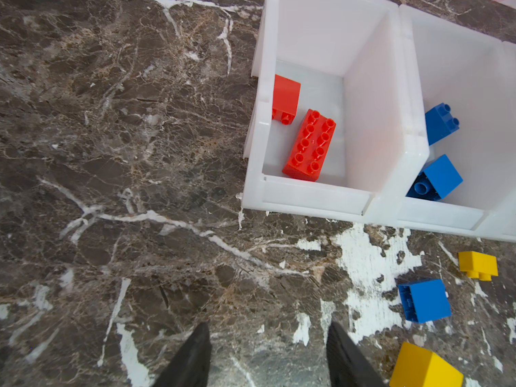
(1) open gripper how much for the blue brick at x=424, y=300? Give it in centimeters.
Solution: roughly 4.0 cm
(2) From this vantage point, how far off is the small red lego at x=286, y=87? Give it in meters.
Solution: 0.233 m, roughly.
